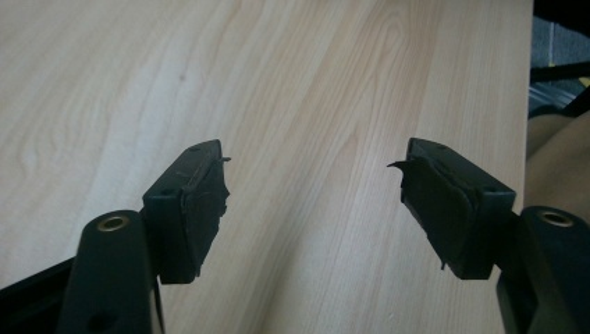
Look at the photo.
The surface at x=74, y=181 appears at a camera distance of 15.6 cm.
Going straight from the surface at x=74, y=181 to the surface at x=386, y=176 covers 17.4 cm.
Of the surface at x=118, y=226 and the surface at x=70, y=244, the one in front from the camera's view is the surface at x=118, y=226.
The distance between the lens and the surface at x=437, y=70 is 22.7 cm.
